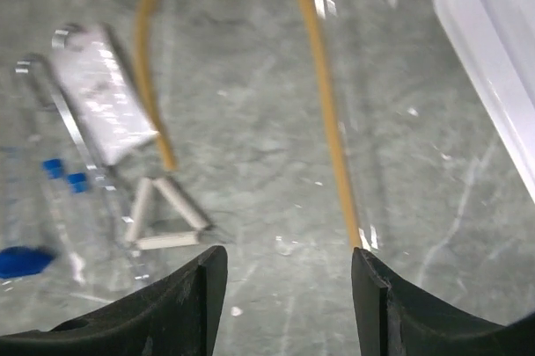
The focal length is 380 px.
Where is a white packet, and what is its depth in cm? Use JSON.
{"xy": [92, 79], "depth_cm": 29.6}
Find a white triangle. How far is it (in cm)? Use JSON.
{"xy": [183, 237], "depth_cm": 30.6}
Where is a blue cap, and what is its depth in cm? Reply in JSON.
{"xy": [51, 164], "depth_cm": 34.1}
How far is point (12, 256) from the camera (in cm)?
35.8
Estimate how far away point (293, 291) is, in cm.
30.7
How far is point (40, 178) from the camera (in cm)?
36.0
